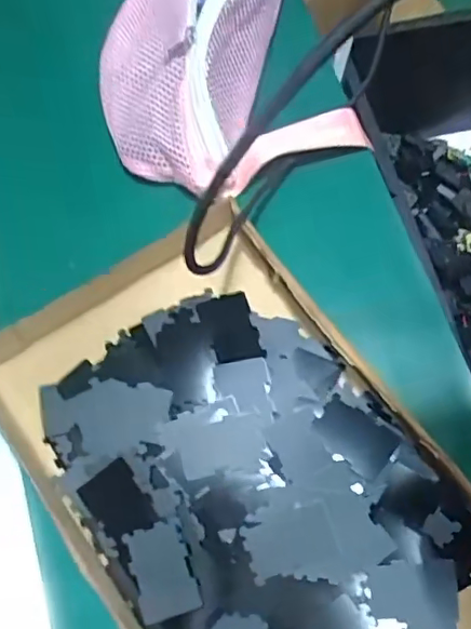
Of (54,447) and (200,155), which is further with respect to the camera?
(200,155)

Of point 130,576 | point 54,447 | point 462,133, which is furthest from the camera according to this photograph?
point 462,133

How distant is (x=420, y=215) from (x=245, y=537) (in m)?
0.693

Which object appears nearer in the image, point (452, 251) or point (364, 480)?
point (364, 480)

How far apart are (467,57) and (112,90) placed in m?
0.655

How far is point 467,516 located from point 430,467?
36mm

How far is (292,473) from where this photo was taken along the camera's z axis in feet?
1.178

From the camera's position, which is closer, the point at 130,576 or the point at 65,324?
the point at 130,576

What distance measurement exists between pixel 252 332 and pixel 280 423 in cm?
6.7

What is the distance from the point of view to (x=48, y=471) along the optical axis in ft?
1.231

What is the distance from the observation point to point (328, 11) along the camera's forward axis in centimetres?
130.1

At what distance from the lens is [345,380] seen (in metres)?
0.390

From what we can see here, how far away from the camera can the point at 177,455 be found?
0.369m

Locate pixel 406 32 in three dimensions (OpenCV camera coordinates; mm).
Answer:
(225, -362, 811)

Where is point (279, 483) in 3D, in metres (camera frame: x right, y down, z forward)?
(0.027, 0.104, 0.358)

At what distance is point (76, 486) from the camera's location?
1.209 feet

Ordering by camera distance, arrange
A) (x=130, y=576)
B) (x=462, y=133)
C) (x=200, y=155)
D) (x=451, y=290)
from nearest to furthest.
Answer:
(x=130, y=576) → (x=200, y=155) → (x=451, y=290) → (x=462, y=133)

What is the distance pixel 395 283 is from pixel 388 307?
0.074 feet

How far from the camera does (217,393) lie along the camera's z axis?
0.382 m

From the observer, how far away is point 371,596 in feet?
1.057

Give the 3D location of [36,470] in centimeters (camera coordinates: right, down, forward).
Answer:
(-12.2, 9.7, 37.6)

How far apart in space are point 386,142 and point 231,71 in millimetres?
584

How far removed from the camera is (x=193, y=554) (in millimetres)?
342
